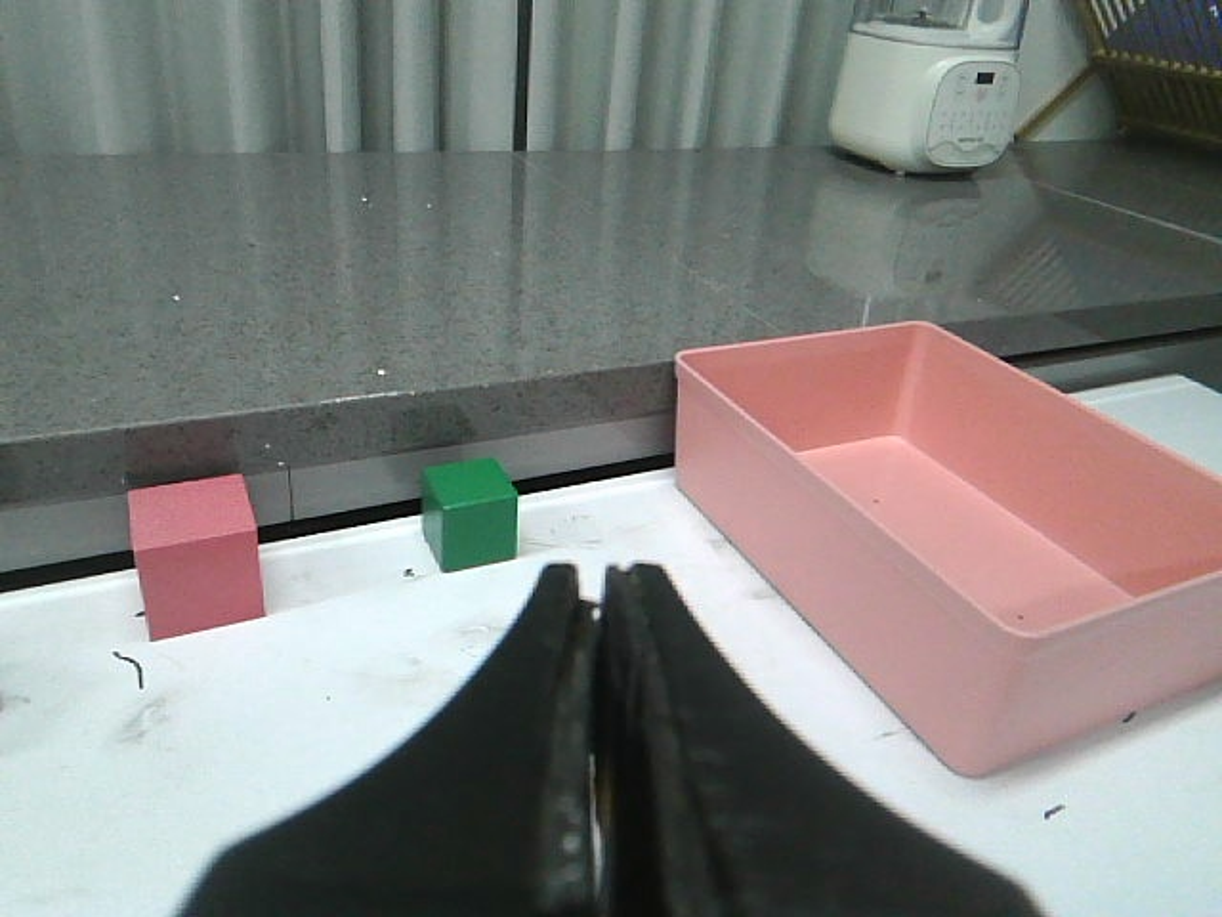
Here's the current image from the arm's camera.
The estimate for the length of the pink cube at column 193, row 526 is 8.2 centimetres.
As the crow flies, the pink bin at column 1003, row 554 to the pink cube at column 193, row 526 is 51.1 centimetres.
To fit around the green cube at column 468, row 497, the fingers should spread 6.1 centimetres.
